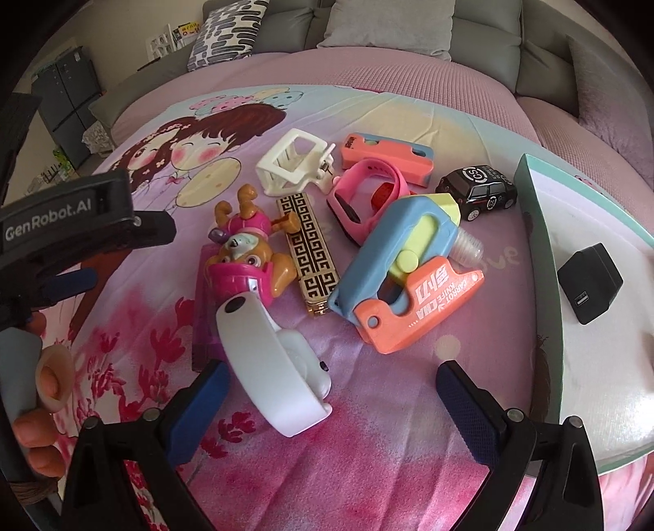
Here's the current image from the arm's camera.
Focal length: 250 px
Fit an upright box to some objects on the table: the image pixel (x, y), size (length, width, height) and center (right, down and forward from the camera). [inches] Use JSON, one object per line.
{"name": "white plastic holder", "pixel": [278, 369], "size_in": [2.2, 1.1, 1.5], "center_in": [-0.7, 1.5, 3.7]}

